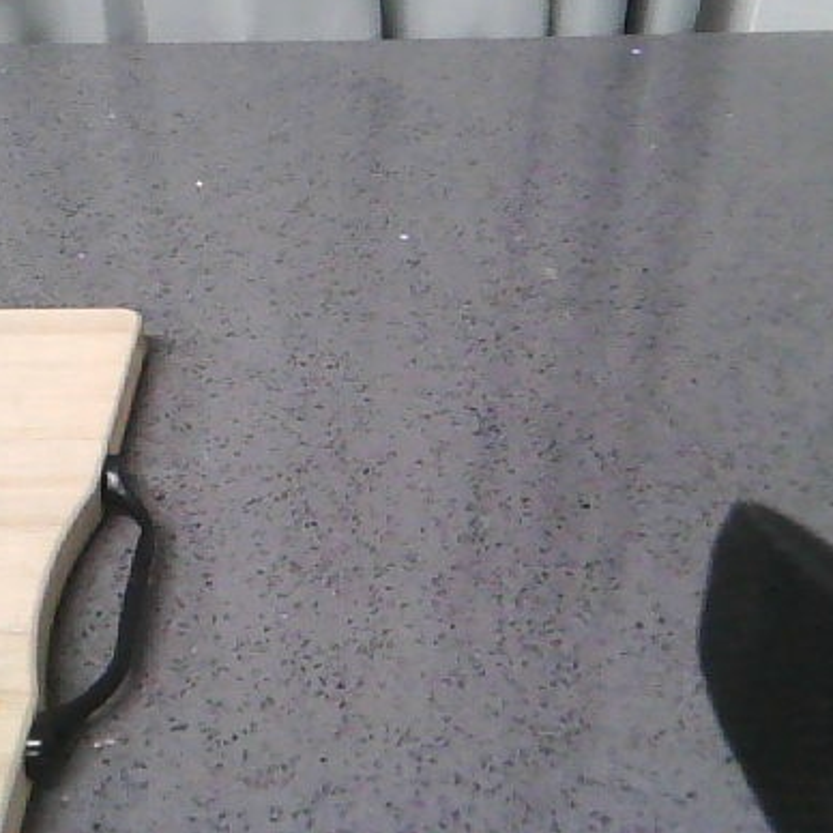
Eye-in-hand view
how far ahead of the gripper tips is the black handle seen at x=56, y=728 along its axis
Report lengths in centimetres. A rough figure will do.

13 cm

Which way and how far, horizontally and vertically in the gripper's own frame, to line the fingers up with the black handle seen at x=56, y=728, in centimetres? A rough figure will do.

left by 8 cm, down by 14 cm

